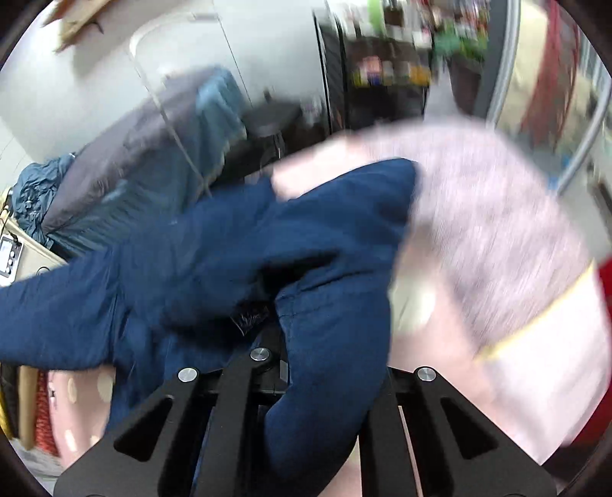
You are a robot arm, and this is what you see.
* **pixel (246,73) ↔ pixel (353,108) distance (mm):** 746
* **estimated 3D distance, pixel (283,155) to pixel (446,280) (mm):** 1206
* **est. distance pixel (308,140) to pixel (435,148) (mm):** 1124
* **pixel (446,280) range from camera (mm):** 268
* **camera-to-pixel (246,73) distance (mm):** 1039
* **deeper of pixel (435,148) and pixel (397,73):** pixel (397,73)
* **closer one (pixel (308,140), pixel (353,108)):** pixel (353,108)
